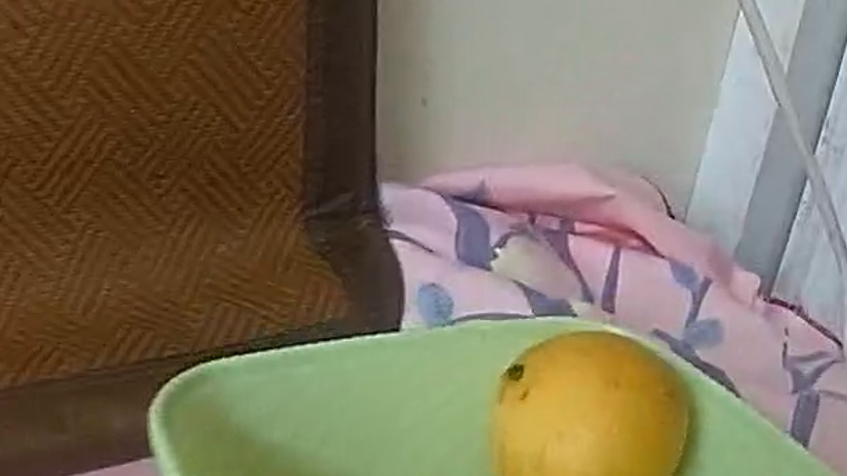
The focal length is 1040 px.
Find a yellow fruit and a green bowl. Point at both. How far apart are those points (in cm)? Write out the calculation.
Yellow fruit: pixel (589, 419), depth ≈ 29.9 cm
Green bowl: pixel (310, 471), depth ≈ 31.9 cm
Offset in the image plane ≈ 8.5 cm
Depth offset = 31.9 - 29.9 = 2.0 cm
Straight-line distance = √(offset in the image plane² + depth offset²) = √(8.5² + 2.0²) = 8.7 cm
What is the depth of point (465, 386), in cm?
33.7
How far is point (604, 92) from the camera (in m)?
0.542
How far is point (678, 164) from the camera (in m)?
0.605
